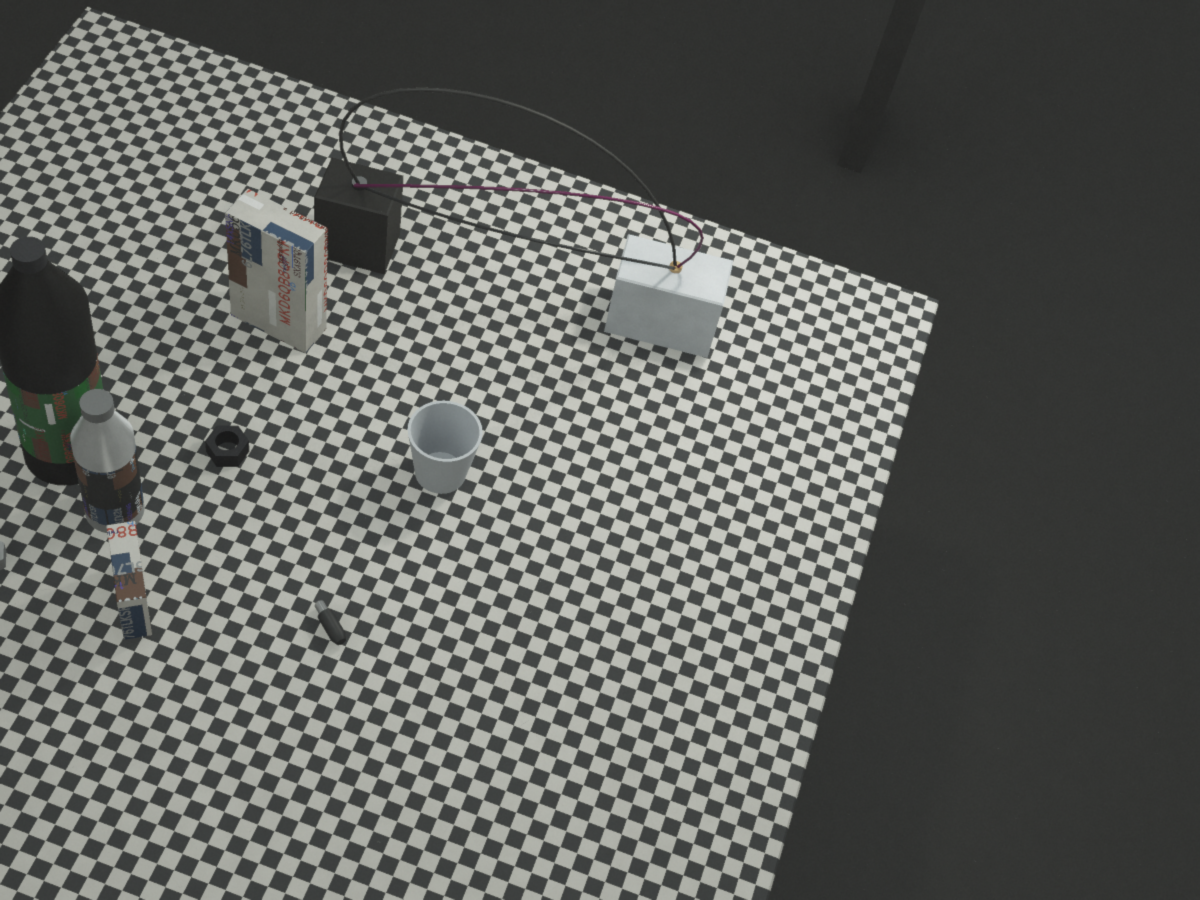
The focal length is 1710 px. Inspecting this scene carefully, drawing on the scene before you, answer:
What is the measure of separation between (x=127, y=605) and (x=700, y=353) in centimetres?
70.2

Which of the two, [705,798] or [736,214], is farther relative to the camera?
[736,214]

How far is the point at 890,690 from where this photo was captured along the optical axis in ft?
7.998

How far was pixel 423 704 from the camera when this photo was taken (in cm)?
164.7

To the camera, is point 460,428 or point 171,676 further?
point 460,428

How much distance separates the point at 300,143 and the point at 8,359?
0.582 metres

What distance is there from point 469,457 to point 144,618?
0.356m

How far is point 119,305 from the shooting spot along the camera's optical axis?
187.1cm

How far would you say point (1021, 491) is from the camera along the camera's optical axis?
267.6 cm

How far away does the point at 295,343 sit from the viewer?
1863 mm

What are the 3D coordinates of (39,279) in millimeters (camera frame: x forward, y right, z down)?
(1518, -499, -152)

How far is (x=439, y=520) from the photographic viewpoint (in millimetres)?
1769

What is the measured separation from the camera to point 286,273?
1775mm

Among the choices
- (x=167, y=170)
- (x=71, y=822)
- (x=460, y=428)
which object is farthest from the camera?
(x=167, y=170)

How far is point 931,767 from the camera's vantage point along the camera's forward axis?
237.6 centimetres

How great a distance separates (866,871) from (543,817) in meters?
0.819

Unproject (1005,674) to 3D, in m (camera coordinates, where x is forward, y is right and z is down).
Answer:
(2.480, 0.589, 0.326)
